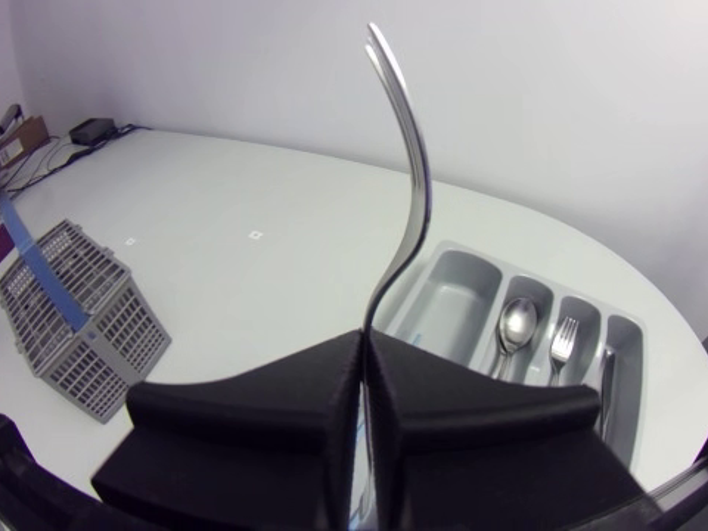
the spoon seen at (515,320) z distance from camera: 33.9cm
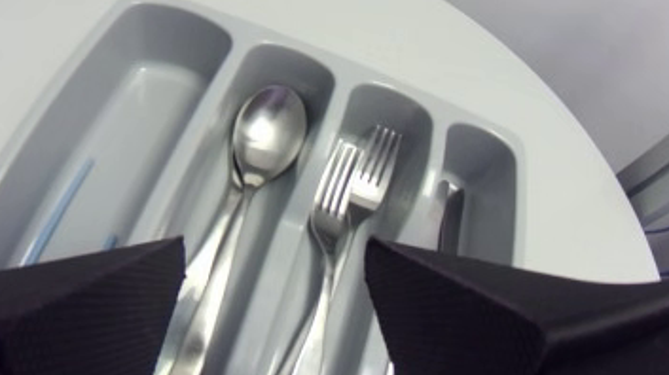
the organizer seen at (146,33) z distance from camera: 25.0cm
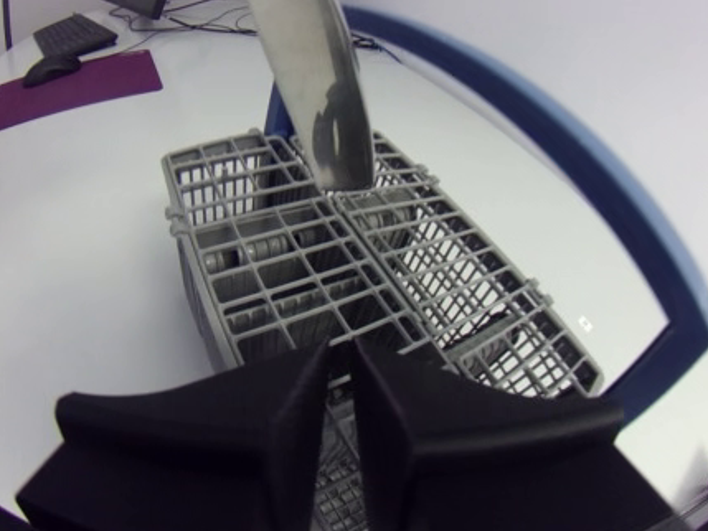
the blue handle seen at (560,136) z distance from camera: 7.3cm
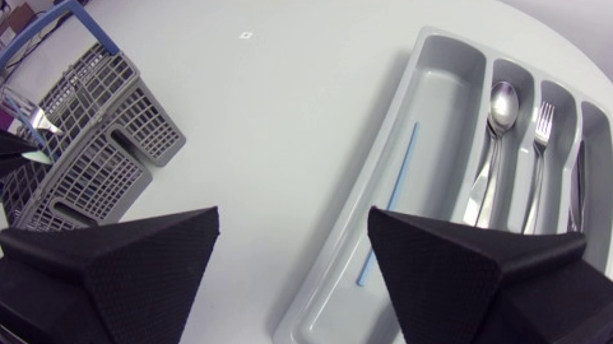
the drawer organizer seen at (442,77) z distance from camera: 32.0cm
